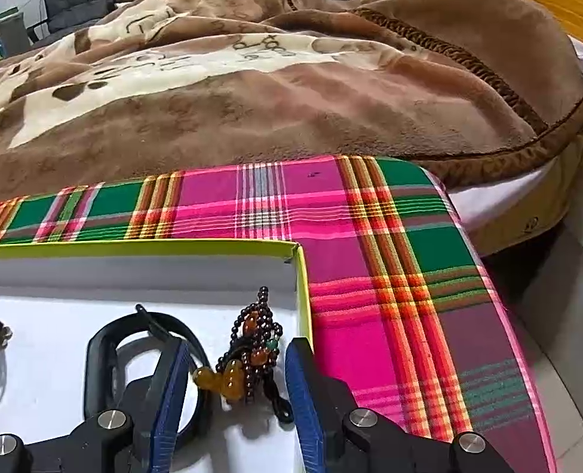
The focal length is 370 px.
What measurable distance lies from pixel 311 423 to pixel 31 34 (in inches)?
100.58

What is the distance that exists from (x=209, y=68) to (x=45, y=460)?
2.073 feet

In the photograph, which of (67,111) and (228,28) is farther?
(228,28)

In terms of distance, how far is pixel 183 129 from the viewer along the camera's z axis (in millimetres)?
452

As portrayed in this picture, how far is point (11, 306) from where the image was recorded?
171mm

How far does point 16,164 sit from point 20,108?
24.6 cm

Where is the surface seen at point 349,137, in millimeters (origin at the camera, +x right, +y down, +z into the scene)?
(67, -111, 400)

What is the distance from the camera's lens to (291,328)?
168 mm

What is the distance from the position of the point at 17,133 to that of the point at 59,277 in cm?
51.5

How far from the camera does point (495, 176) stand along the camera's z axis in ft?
1.429

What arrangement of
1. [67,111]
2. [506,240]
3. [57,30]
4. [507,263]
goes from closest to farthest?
1. [67,111]
2. [506,240]
3. [507,263]
4. [57,30]

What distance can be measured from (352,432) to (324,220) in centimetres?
15.9

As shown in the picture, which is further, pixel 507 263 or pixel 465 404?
pixel 507 263

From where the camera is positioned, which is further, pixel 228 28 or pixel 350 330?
pixel 228 28

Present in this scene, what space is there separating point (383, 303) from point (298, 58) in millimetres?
574

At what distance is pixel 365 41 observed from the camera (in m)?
0.669

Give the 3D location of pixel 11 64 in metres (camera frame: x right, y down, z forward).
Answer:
(-1.044, -0.703, 1.003)

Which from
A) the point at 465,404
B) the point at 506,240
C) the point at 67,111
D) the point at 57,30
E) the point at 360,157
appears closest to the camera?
the point at 465,404

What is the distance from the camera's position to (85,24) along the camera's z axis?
1.603m

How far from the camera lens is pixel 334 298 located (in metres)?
0.181

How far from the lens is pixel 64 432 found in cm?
12.2

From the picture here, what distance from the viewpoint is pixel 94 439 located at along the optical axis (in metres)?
0.061

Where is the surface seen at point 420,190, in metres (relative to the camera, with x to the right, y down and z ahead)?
(0.090, -0.032, 0.245)
